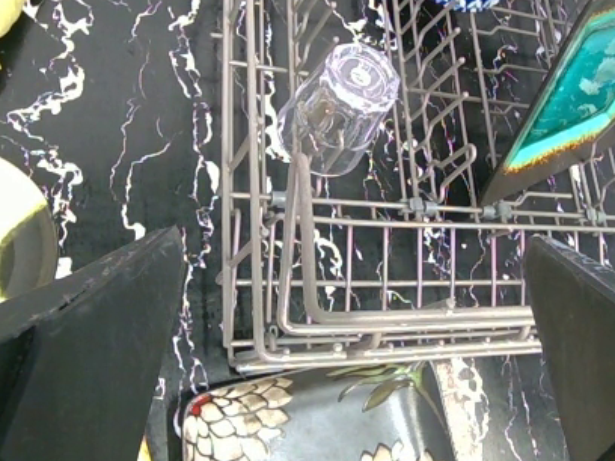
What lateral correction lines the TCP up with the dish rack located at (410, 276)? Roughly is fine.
4 centimeters right.
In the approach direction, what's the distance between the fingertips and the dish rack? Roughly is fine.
Approx. 17 centimeters.
